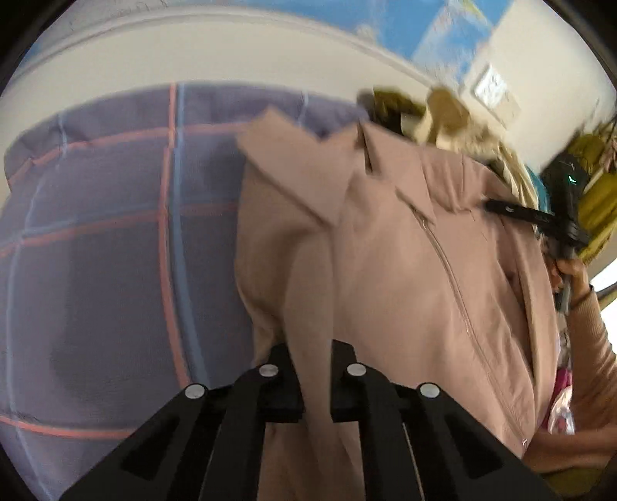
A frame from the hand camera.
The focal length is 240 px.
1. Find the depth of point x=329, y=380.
about 3.0 in
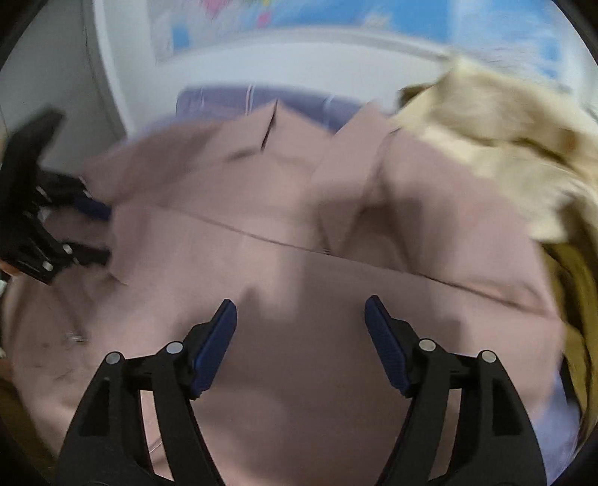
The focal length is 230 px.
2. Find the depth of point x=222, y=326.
about 3.6 in
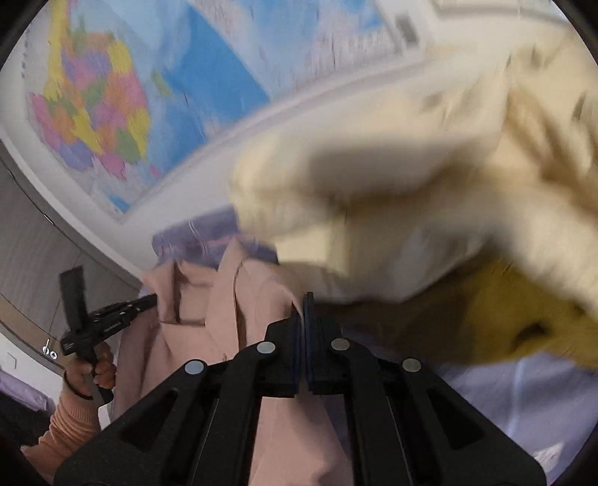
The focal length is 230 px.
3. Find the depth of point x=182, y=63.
about 7.4 in
